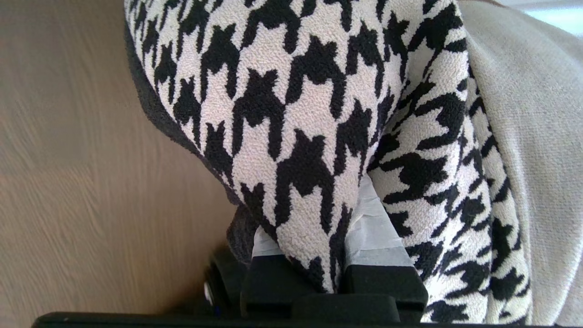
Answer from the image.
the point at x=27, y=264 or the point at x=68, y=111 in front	point at x=68, y=111
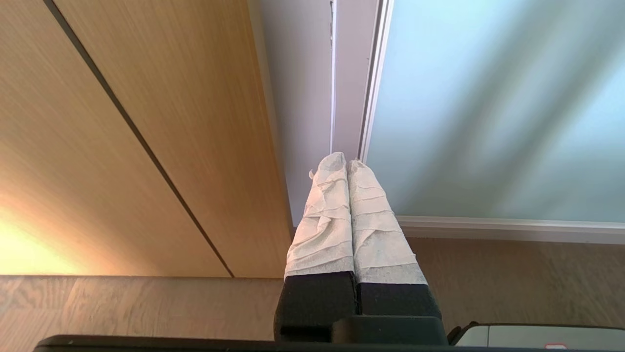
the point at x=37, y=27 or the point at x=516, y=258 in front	point at x=37, y=27
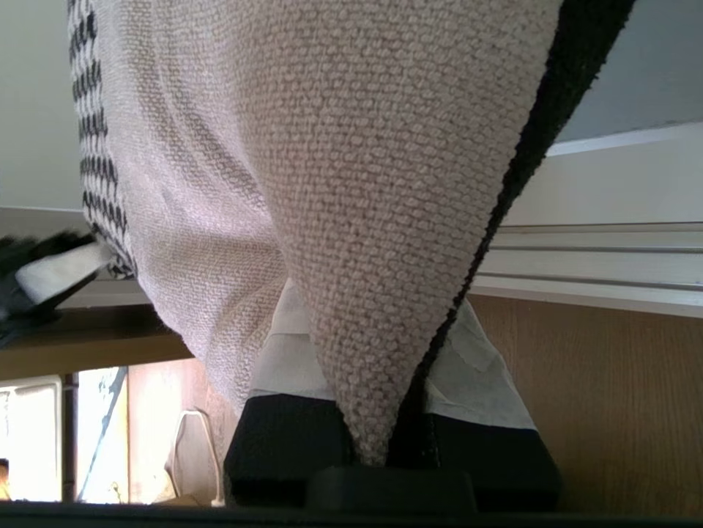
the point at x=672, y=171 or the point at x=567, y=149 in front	point at x=672, y=171
